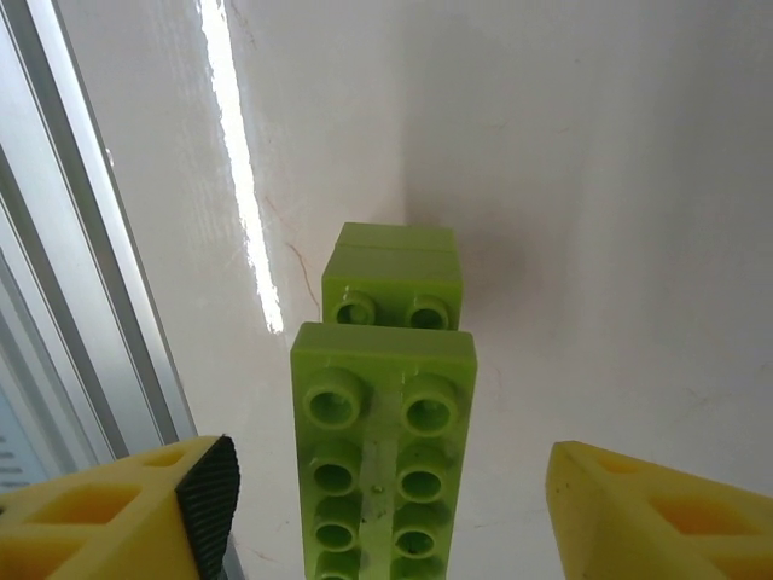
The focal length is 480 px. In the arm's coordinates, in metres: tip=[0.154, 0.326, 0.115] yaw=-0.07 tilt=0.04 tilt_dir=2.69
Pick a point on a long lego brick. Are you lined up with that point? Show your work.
Long lego brick: pixel (384, 447)
Going straight down, the gripper lands at: (391, 459)
Gap right in the image ≈ -0.001 m
Gap up in the image ≈ 0.002 m
Image right, in the arm's axes = (cos(yaw), sin(yaw)) = (cos(-0.07), sin(-0.07)) = (0.998, -0.070)
Image up, in the arm's axes = (-sin(yaw), cos(yaw)) = (0.070, 0.998)
Move = gap right · image right + gap up · image up = -0.001 · (0.998, -0.070) + 0.002 · (0.070, 0.998) = (-0.001, 0.002) m
New position = tip + move = (0.154, 0.326) + (-0.001, 0.002) = (0.153, 0.328) m
Distance to move = √((-0.001)² + 0.002²) = 0.002 m
Lined up (within 0.02 m)? 0.002 < 0.02, so yes
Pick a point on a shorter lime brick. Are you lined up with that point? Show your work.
Shorter lime brick: pixel (393, 280)
Going straight down, the gripper lands at: (391, 459)
Gap right in the image ≈ 0.000 m
Gap up in the image ≈ 0.028 m
Image right, in the arm's axes = (cos(yaw), sin(yaw)) = (cos(-0.07), sin(-0.07)) = (0.998, -0.070)
Image up, in the arm's axes = (-sin(yaw), cos(yaw)) = (0.070, 0.998)
Move = gap right · image right + gap up · image up = 0.000 · (0.998, -0.070) + 0.028 · (0.070, 0.998) = (0.002, 0.028) m
New position = tip + move = (0.154, 0.326) + (0.002, 0.028) = (0.156, 0.354) m
Distance to move = √(0.002² + 0.028²) = 0.028 m
Lined up (within 0.02 m)? 0.028 ≥ 0.02, so no
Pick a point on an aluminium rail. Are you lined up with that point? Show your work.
Aluminium rail: pixel (85, 314)
Going straight down, the gripper lands at: (391, 459)
Gap right in the image ≈ -0.137 m
Gap up in the image ≈ -0.029 m (as if seen from straight overhead; perspective puts the point's pixel above the landing spot)
Image right, in the arm's axes = (cos(yaw), sin(yaw)) = (cos(-0.07), sin(-0.07)) = (0.998, -0.070)
Image up, in the arm's axes = (-sin(yaw), cos(yaw)) = (0.070, 0.998)
Move = gap right · image right + gap up · image up = -0.137 · (0.998, -0.070) + (-0.029) · (0.070, 0.998) = (-0.139, -0.019) m
New position = tip + move = (0.154, 0.326) + (-0.139, -0.019) = (0.015, 0.307) m
Distance to move = √((-0.139)² + (-0.019)²) = 0.140 m
Lined up (within 0.02 m)? 0.140 ≥ 0.02, so no
